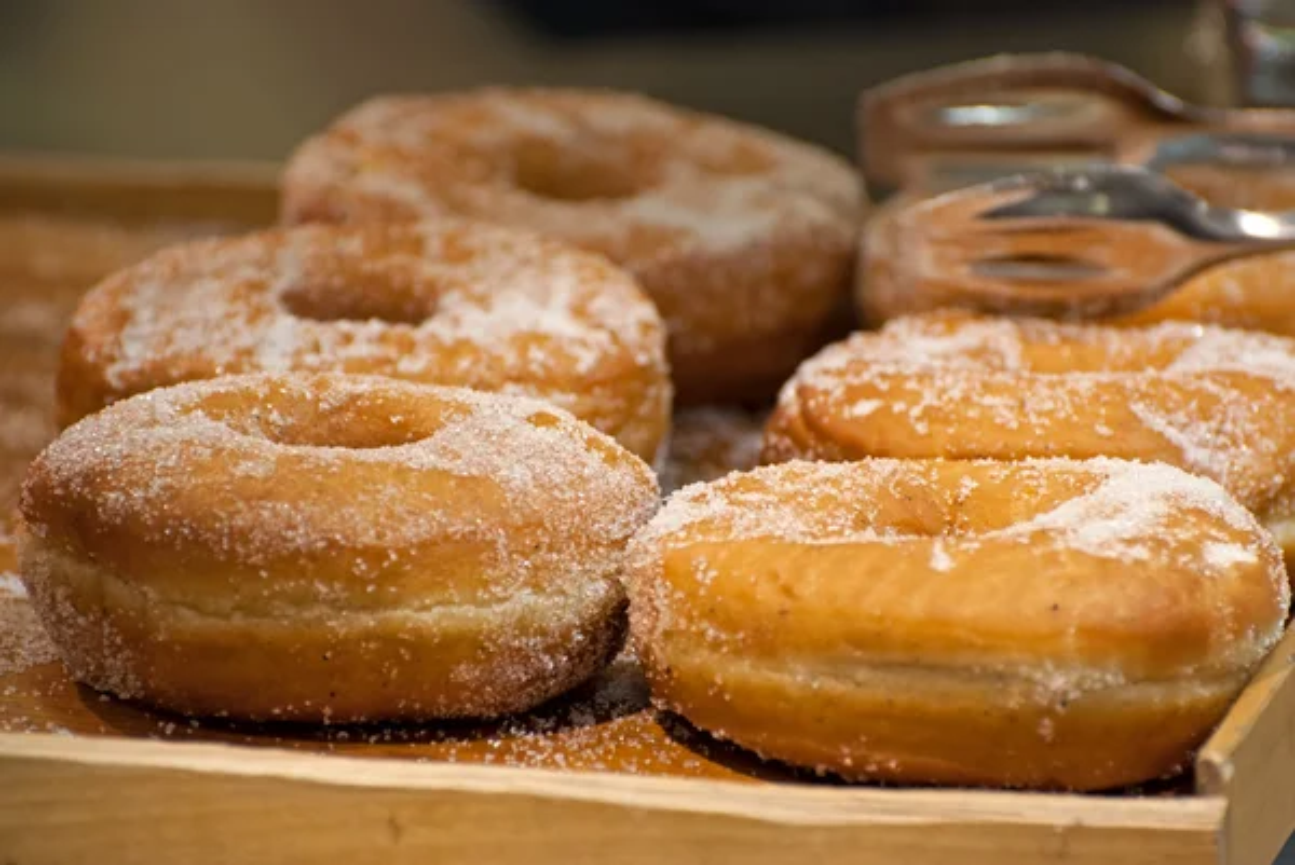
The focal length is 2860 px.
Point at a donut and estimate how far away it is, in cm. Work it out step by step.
Position in the image: (959, 615)
Edge pixels: (635, 609), (1283, 622)
Size in pixels = sqrt((1283 - 635)^2 + (622 - 609)^2) = 648 px
Physical size: about 9.3 cm
Depth = focal length * physical size / size in pixels = 2860 * 9.3 / 648 = 41.0 cm
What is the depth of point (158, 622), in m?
0.428
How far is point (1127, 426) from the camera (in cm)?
48.5
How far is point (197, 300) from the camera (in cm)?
54.0
